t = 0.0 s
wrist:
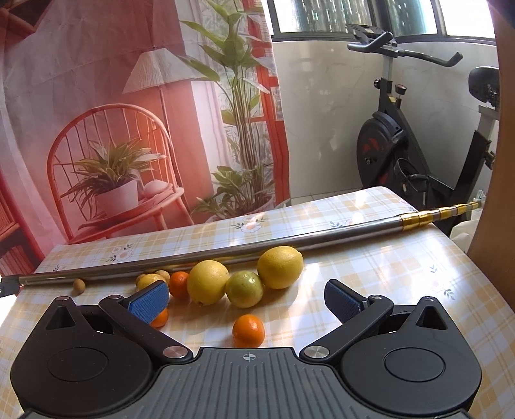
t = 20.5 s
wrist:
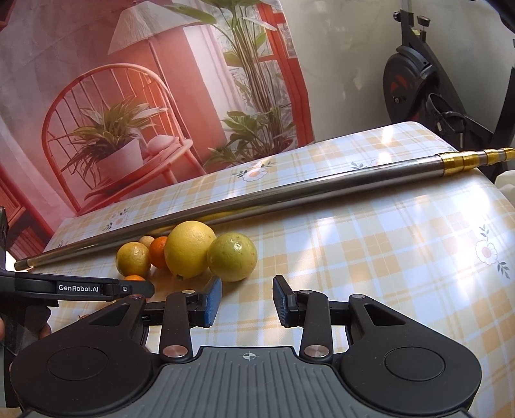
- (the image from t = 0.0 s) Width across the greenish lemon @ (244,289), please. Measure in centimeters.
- Roughly 5 centimetres
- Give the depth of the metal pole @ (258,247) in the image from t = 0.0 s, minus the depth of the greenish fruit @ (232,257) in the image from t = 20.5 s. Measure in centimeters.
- 15 centimetres
